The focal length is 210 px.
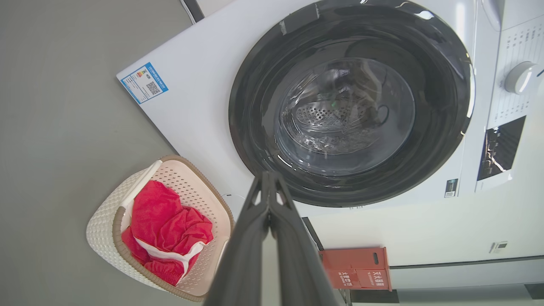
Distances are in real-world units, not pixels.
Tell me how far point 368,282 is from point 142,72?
1886 mm

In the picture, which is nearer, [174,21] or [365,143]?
[365,143]

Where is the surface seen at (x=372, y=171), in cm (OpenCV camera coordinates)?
(24.8, 5.9, 50.4)

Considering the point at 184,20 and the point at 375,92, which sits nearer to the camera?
the point at 375,92

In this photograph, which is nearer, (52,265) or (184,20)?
(52,265)

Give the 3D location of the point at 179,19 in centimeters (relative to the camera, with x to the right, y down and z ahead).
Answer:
(-34.7, -48.3, 77.3)

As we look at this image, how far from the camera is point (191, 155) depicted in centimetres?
59.8

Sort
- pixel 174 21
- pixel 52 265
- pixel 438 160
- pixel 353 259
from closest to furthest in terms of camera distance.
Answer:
pixel 52 265 → pixel 438 160 → pixel 174 21 → pixel 353 259

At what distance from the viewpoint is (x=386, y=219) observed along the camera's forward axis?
130.0 cm

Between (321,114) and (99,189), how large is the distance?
19.90 inches

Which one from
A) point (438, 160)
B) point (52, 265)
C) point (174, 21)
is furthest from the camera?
point (174, 21)

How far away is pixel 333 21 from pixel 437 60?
0.569 feet

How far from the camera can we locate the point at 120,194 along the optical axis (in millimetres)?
356

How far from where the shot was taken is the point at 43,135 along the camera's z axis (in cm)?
36.1

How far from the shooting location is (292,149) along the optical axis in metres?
0.534

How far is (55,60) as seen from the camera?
40.1cm

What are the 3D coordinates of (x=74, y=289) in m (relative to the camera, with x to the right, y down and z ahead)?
(-0.347, 0.252, 0.345)

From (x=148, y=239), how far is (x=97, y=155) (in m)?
0.212

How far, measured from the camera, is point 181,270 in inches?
16.67

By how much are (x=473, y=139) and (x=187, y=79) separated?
0.623 meters

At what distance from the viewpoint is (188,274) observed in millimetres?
476

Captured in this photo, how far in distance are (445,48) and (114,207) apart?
1.908ft

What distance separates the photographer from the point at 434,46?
30.6 cm
